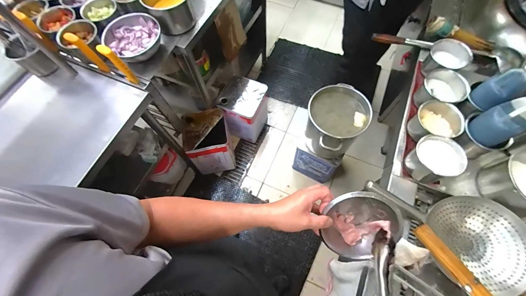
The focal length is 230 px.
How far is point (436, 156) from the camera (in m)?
0.62
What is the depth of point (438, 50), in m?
0.80
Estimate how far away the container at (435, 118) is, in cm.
71.2
